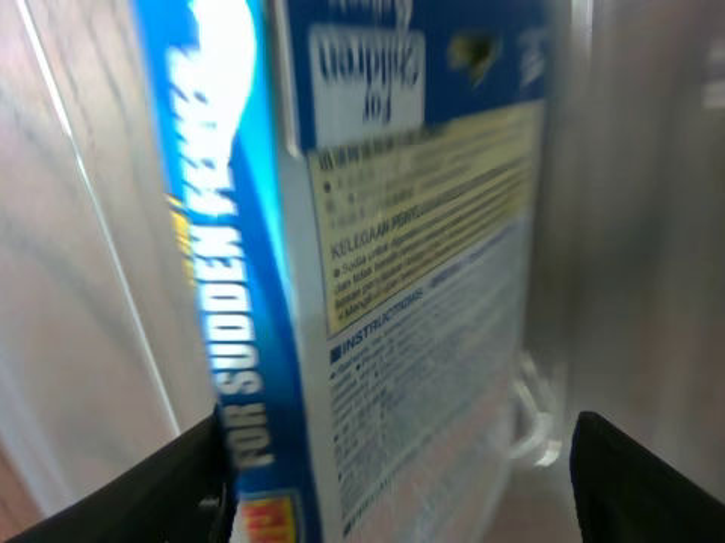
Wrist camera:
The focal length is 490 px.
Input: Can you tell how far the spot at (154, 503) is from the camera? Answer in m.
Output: Maybe 0.067 metres.
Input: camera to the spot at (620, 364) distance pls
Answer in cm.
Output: It's about 18.6 centimetres away.
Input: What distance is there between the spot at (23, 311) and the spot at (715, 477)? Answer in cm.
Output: roughly 29.6 centimetres
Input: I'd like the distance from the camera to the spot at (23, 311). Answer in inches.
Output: The camera is 7.5 inches from the spot at (23, 311).
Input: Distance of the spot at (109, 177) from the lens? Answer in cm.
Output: Approximately 16.7 centimetres.
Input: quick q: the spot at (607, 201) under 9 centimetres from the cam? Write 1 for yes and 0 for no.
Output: 0
